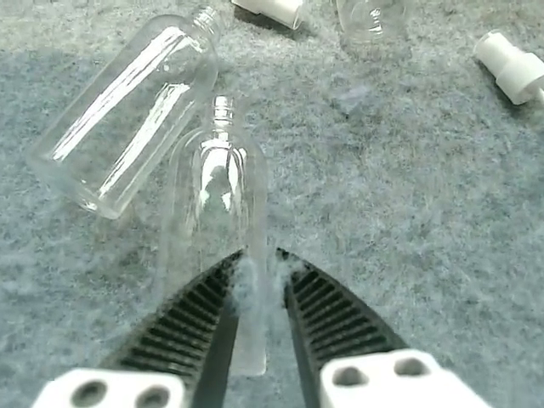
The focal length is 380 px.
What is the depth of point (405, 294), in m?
0.17
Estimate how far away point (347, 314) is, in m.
0.10
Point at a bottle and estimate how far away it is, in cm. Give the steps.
Pixel: (97, 155)
Opposite edges: (100, 73), (180, 133)
Size in the image = √((180 − 100)² + (133 − 73)²) = 100 px
Actual size ≈ 4.3 cm
Depth = focal length × actual size ÷ size in the image = 380 × 4.3 ÷ 100 = 16.3 cm
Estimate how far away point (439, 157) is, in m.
0.20
